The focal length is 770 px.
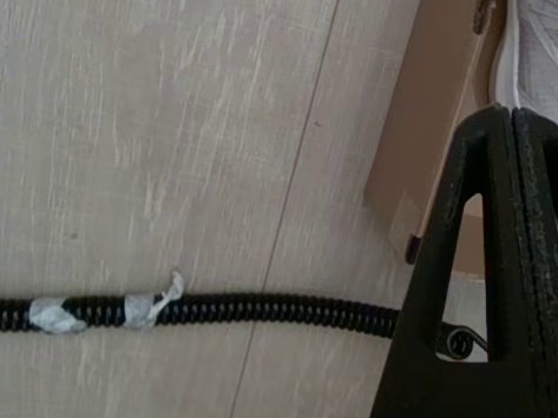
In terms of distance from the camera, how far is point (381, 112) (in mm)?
540

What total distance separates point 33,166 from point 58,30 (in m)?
0.089

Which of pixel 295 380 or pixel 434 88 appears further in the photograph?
pixel 295 380

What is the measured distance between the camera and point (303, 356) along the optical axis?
0.596 m

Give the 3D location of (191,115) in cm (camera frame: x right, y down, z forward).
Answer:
(-5.5, -6.2, 52.9)

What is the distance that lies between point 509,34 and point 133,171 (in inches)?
10.42

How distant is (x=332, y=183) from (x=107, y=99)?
0.157 metres

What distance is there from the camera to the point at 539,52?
0.481 meters

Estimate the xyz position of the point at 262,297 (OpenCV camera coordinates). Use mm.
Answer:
(-9, 62, 564)

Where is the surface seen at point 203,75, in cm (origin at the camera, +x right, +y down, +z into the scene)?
(-4.7, -8.7, 52.1)

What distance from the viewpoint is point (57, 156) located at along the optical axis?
1.733 ft

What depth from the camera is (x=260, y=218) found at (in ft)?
1.828

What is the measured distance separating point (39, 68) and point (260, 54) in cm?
13.3

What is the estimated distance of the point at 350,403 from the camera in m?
0.612

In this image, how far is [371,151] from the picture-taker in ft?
1.805

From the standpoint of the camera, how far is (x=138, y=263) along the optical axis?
1.833 ft

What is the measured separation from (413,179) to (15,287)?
274 mm

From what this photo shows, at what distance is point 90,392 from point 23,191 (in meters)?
0.152

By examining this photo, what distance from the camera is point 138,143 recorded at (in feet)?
1.743
